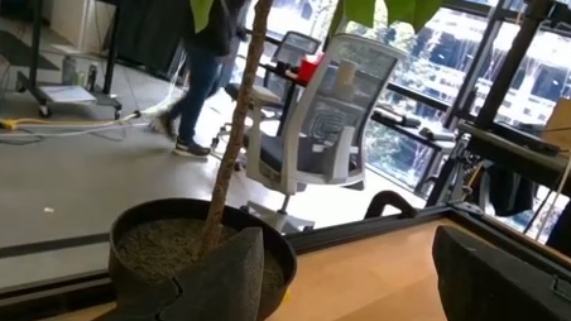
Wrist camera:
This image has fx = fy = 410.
the spot at column 97, row 82 camera distance (feet): 11.5
the spot at column 54, row 124 camera distance (feet): 8.6
the spot at column 344, row 200 camera distance (feet): 8.9
the spot at column 197, row 172 camera distance (feet): 8.7
the spot at column 545, row 67 camera distance (feet): 9.7
the spot at column 331, row 94 camera distance (feet): 5.6
straight-line distance the spot at column 331, row 94 to the spot at column 344, row 200 (feet): 3.9
sensor-to-spot at column 569, row 19 distance (feet): 3.4
